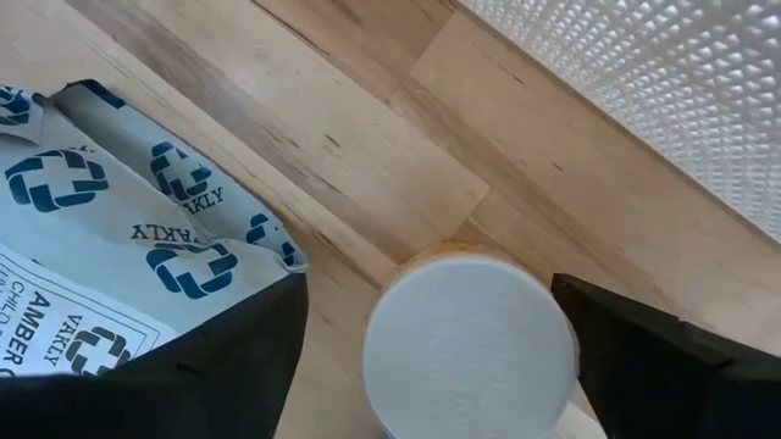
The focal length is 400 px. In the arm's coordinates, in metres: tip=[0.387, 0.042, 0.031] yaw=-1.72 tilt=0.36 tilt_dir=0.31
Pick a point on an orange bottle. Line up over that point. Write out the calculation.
Orange bottle: pixel (470, 354)
Going straight down, the gripper lands at: (437, 287)
Offset right in the picture ≈ 0.009 m
Offset up in the picture ≈ -0.008 m
Picture right, in the arm's axes = (cos(yaw), sin(yaw)) = (cos(-1.72), sin(-1.72)) = (-0.149, -0.989)
Picture up, in the arm's axes = (-sin(yaw), cos(yaw)) = (0.989, -0.149)
Move = offset right * picture right + offset up * picture up = 0.009 * (-0.149, -0.989) + (-0.008) * (0.989, -0.149) = (-0.009, -0.008) m
Goal = tip + move = (0.387, 0.042) + (-0.009, -0.008) = (0.378, 0.034) m
Distance to move = sqrt((-0.009)^2 + (-0.008)^2) = 0.012 m
Already lined up (within 0.02 m)? 0.012 < 0.02, so yes
